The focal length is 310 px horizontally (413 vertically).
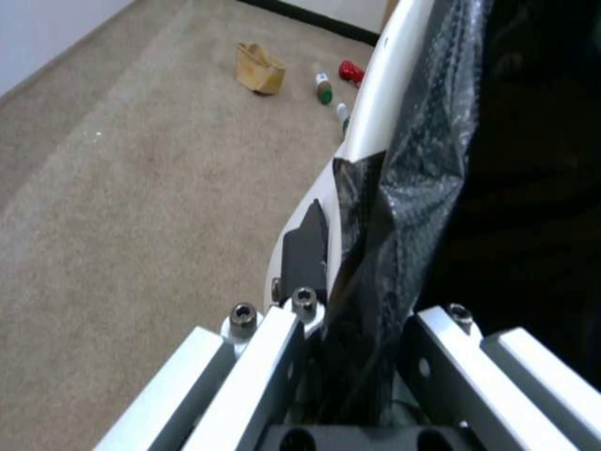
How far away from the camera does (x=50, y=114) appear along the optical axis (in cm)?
65.5

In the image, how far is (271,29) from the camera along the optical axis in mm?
1350

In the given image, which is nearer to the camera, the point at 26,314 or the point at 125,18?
the point at 26,314

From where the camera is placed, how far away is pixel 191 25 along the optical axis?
1158mm

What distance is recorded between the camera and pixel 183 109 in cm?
79.5

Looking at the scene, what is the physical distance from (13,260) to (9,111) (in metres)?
0.337

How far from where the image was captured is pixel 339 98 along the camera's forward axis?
3.537 ft

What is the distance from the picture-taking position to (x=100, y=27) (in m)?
0.930

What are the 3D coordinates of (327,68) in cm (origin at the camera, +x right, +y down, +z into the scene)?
(11.1, -46.8, 122.2)

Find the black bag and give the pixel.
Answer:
(401, 207)

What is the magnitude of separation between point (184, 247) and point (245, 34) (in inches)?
36.31

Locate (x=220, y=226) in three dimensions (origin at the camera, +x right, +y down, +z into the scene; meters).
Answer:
(-0.152, 0.004, 0.584)

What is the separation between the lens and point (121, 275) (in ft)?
1.547

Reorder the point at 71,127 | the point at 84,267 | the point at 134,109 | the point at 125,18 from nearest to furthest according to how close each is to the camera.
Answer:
the point at 84,267, the point at 71,127, the point at 134,109, the point at 125,18

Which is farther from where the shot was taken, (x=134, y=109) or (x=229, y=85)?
(x=229, y=85)

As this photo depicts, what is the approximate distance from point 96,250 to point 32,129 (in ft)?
1.013

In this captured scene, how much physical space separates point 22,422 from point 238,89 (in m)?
0.775

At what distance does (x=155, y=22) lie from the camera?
1.095 m
